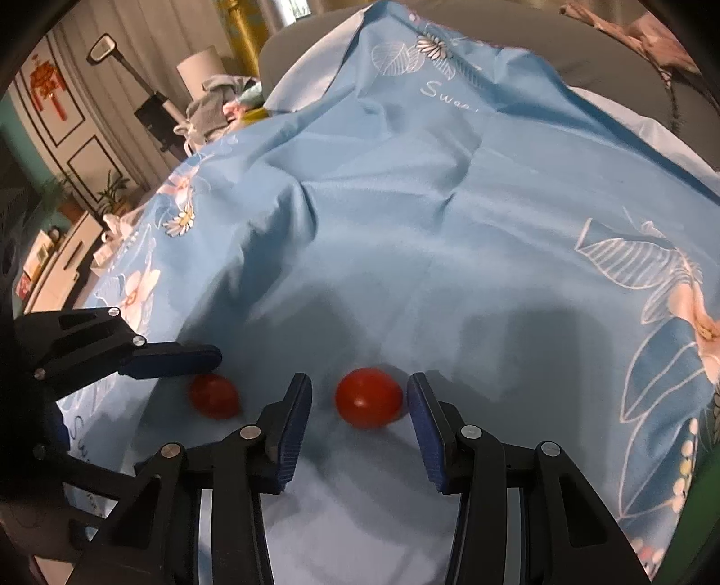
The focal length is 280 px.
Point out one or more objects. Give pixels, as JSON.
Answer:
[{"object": "grey sofa", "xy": [585, 49]}]

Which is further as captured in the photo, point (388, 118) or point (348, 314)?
point (388, 118)

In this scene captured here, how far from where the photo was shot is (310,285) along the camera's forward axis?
6.82 inches

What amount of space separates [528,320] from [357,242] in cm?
11.7

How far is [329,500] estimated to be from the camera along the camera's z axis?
106 millimetres

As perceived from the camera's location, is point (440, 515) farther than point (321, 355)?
No

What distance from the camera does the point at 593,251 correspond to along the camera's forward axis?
0.114 meters

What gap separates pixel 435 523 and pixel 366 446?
1.96 inches

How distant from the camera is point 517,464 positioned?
0.063 meters

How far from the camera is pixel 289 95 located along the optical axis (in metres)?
0.384

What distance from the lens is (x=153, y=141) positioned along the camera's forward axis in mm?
1128

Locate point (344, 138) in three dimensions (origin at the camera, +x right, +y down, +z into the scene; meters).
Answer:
(-0.016, -0.191, 0.269)

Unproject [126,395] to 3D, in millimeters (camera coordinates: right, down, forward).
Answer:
(-187, 70, 158)

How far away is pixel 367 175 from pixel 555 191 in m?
0.149

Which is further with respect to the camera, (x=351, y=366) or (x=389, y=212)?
(x=389, y=212)

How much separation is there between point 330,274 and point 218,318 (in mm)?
75

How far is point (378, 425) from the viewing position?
11.1cm

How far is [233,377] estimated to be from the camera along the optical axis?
0.150 meters
